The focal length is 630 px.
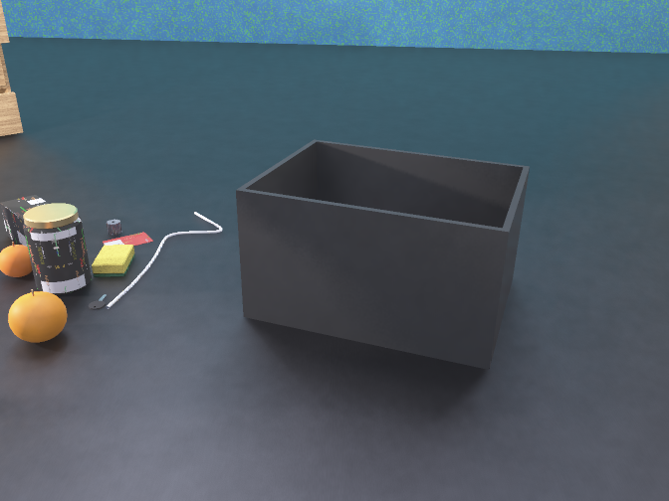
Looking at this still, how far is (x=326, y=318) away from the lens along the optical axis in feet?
3.187

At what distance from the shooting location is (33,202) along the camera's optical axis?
127.6cm

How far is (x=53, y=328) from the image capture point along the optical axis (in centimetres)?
94.0

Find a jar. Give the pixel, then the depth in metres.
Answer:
(57, 249), 1.050 metres

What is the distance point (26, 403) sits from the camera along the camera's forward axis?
83.6 cm

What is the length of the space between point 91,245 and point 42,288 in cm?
20.3

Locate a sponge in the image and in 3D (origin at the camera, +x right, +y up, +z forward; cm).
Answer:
(113, 260), at (-39.8, -1.9, 115.2)

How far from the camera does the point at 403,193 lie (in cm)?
115.5

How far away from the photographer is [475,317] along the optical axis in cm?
87.6

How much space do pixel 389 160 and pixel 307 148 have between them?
0.152m

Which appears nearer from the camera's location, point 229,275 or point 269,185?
point 269,185

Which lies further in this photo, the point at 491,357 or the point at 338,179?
the point at 338,179

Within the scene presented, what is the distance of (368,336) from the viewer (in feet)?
3.136

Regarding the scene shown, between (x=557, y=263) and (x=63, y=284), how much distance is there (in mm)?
908

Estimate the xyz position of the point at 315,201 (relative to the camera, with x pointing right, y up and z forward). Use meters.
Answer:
(-0.027, 0.071, 0.898)

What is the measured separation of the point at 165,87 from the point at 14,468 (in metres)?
2.172

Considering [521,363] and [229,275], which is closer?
[521,363]

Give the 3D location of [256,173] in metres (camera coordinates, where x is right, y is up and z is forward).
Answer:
(-0.208, 0.206, 1.683)

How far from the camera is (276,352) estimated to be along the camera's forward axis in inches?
37.03
